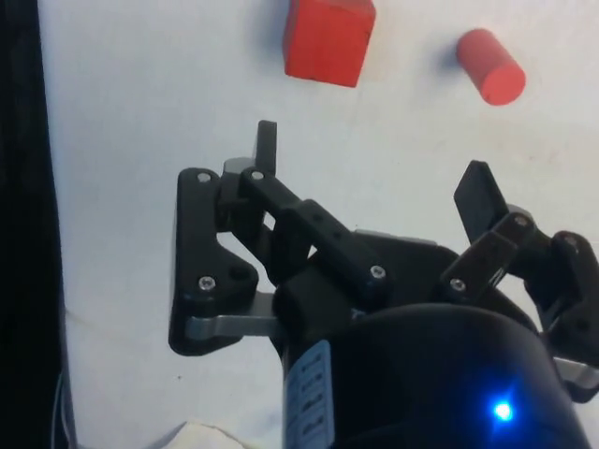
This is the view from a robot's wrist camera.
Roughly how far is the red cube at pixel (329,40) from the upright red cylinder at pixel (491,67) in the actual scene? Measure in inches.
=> Best guess: 4.1 inches.
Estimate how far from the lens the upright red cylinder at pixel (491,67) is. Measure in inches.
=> 14.4 inches.
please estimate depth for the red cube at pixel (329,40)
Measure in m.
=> Its depth is about 0.356 metres.
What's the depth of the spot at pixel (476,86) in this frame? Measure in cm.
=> It's roughly 38.2 centimetres from the lens.
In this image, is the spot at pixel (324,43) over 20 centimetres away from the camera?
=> Yes.
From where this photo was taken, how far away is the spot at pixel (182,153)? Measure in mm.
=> Close to 462 millimetres.
